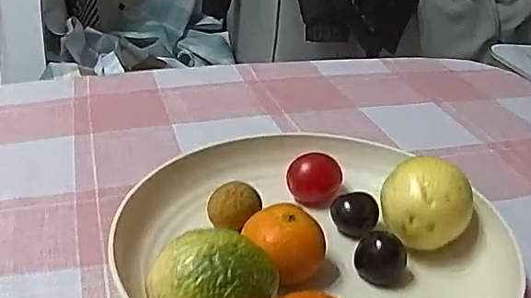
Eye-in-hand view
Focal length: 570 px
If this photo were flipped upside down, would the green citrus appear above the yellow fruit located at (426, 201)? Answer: yes
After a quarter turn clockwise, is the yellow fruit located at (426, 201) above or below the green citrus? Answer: below
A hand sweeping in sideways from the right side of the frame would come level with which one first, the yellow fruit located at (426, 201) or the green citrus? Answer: the yellow fruit
